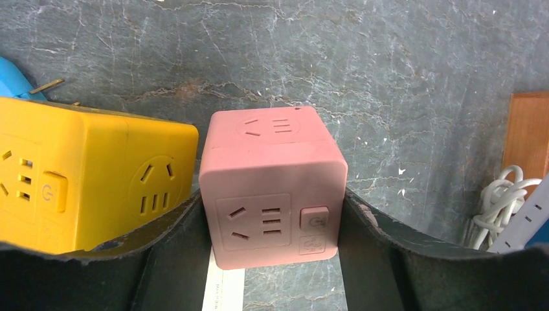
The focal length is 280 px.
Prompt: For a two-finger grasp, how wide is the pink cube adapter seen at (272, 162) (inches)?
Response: 2 in

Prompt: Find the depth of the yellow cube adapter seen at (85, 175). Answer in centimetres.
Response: 10 cm

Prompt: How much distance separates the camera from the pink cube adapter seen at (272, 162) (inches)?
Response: 4 in

